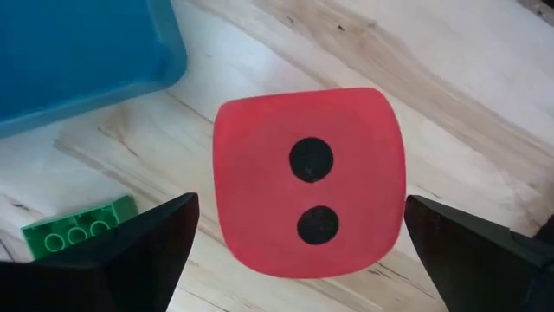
Prompt: With a dark bar growing down from the image's top, would the green brick located at (56, 232) stay uncovered longer than the red die located at (314, 144)?
Response: yes

Prompt: If a photographer sorted just the green brick located at (56, 232) and the red die located at (314, 144) into near and far layers, would the red die located at (314, 144) go in the foreground or the background?
Response: the foreground

Prompt: If this photo were printed as a transparency, would the green brick located at (56, 232) appear on the left or right when viewed face-up?
Response: left

Prompt: If a vertical line swept across the image from right to left, which would it hit last: the red die located at (314, 144) or the green brick located at (56, 232)?
Response: the green brick

Prompt: A curtain is raised over the photo from its bottom edge. Which of the red die located at (314, 144) or the green brick located at (56, 232) gets covered first?
Response: the green brick

